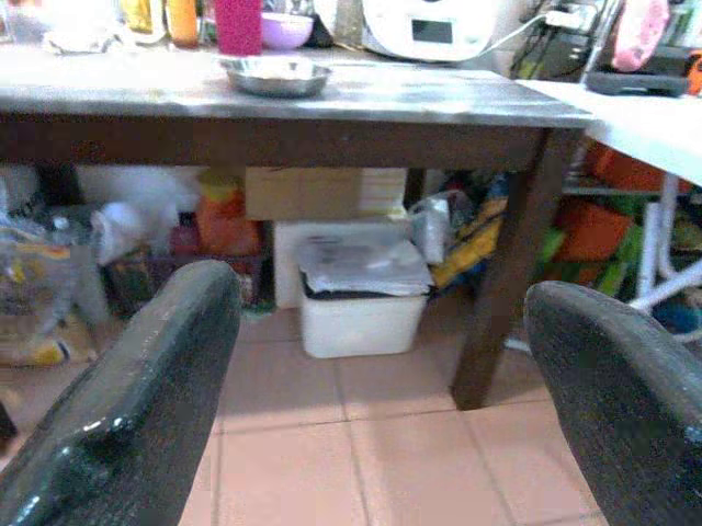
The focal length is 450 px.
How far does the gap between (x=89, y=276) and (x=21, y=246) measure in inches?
7.66

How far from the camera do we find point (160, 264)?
3.790ft

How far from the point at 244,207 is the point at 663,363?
3.761ft

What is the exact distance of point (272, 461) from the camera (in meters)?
0.919

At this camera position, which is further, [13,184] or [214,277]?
[13,184]

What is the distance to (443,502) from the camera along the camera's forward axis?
2.884ft

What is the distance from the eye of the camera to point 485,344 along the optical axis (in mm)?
948

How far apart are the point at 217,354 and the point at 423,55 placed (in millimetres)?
972

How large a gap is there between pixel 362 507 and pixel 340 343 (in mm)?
383

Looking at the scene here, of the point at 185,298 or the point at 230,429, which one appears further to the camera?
the point at 230,429

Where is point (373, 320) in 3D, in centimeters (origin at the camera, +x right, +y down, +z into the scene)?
(4.3, 14.7, 109.3)

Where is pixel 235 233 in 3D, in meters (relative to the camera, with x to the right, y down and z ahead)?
(-0.318, -0.069, 1.177)

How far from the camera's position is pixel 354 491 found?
88.4 cm

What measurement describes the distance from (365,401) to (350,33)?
35.62 inches

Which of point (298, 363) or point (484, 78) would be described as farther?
point (298, 363)

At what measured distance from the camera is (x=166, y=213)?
1.248 m

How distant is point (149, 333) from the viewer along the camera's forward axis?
68 millimetres

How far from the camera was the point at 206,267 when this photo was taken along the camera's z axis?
0.298 ft

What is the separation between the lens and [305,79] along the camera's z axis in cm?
58.1

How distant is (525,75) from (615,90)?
381mm

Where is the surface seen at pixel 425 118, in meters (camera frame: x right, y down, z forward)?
(0.093, -0.192, 0.606)

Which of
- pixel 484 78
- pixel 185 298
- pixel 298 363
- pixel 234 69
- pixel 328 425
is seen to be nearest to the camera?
pixel 185 298

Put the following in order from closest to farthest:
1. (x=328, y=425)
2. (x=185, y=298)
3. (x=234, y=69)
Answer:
(x=185, y=298) < (x=234, y=69) < (x=328, y=425)
